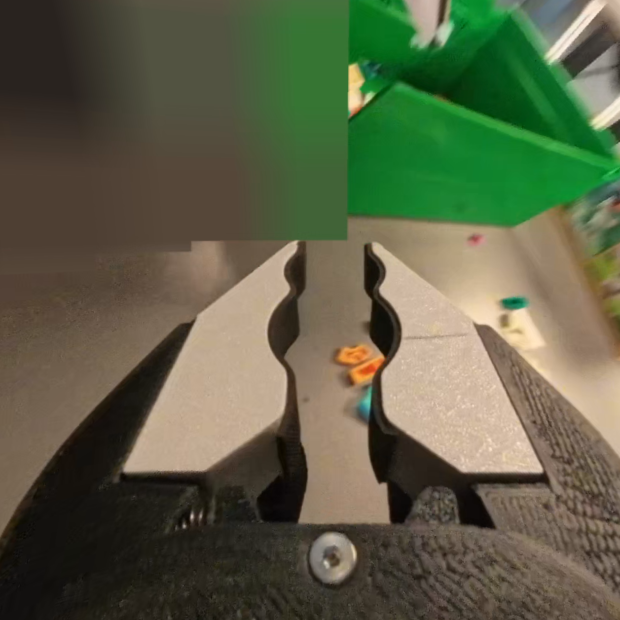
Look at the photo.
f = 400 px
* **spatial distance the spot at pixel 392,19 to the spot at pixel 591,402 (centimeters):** 37.0
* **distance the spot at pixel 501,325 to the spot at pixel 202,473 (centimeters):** 28.4
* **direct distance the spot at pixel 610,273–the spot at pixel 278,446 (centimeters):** 44.6
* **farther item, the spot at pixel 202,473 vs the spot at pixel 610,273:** spot at pixel 610,273
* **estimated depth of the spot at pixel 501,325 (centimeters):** 29.8
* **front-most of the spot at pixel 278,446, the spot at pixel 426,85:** spot at pixel 278,446
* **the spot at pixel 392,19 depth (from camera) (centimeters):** 33.6
